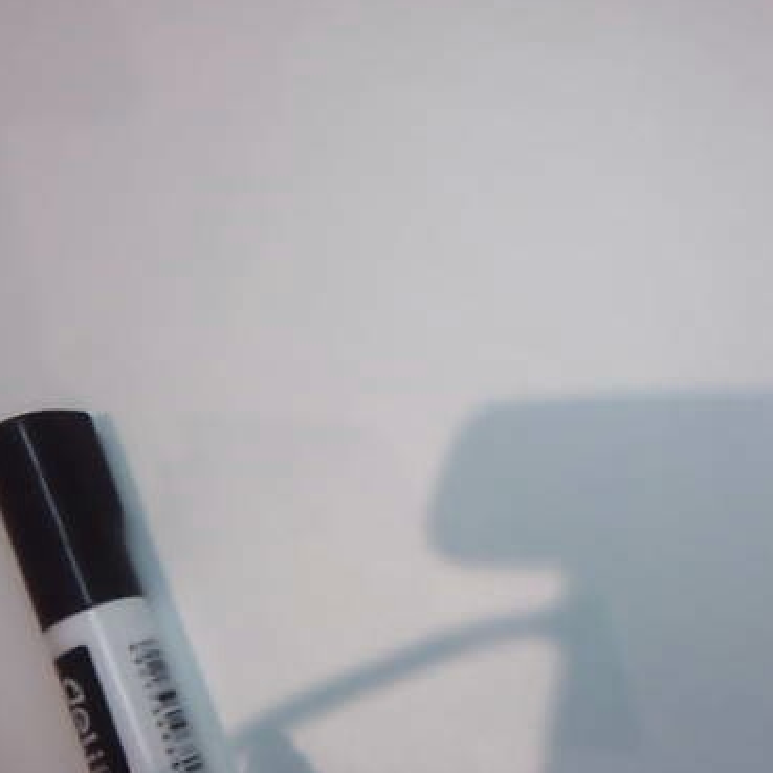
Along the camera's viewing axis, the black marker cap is 13.8 cm out.
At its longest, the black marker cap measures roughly 3.0 cm.
